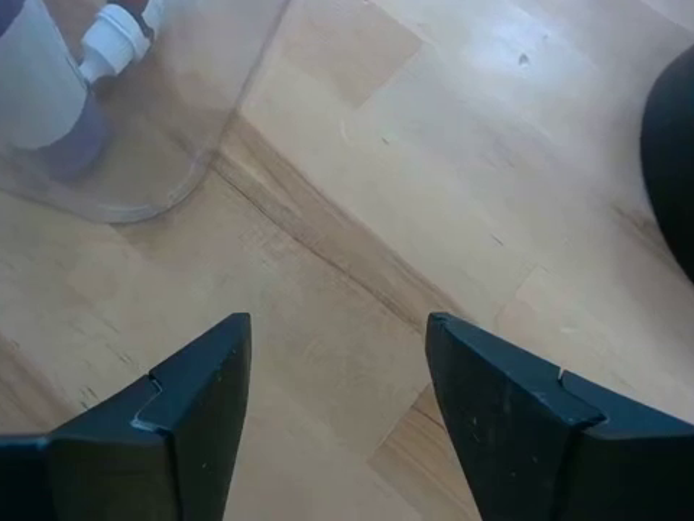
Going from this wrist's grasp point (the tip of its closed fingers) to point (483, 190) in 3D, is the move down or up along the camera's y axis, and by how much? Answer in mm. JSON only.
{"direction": "up", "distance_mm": 43}

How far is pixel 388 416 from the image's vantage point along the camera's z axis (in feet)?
0.472

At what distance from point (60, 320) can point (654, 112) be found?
0.722 feet

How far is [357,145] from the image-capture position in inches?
6.61

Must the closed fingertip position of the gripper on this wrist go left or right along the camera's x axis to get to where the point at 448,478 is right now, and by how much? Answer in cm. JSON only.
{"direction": "right", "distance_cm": 2.9}

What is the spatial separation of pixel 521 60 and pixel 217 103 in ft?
0.391

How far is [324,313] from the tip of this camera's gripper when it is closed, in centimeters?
4.0

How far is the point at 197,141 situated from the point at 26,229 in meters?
0.061

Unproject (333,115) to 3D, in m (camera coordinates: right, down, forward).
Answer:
(-0.005, -0.052, 0.170)

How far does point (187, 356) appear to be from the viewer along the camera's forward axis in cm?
8.0

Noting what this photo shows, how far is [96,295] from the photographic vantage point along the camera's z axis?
138mm

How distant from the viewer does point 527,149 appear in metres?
0.179

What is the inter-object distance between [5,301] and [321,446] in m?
0.104

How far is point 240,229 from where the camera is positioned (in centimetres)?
15.2

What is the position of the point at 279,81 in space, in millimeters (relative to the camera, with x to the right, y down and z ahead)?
(-25, -65, 170)

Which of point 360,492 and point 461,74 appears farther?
point 461,74

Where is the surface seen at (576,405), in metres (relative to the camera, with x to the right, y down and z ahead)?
(0.031, 0.020, 0.067)

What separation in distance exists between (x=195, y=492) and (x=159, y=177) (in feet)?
0.368

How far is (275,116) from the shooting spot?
166mm

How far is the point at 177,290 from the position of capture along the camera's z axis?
14.3 centimetres

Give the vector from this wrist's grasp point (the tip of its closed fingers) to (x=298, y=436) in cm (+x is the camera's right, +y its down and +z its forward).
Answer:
(-1.5, 3.3, 2.8)

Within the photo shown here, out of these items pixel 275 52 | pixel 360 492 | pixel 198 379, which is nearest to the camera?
pixel 198 379

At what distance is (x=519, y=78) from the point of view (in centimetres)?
18.8

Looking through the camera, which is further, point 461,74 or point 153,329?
point 461,74

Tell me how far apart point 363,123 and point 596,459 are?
13.6cm

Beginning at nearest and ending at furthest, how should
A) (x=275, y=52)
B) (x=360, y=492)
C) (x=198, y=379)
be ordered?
1. (x=198, y=379)
2. (x=360, y=492)
3. (x=275, y=52)
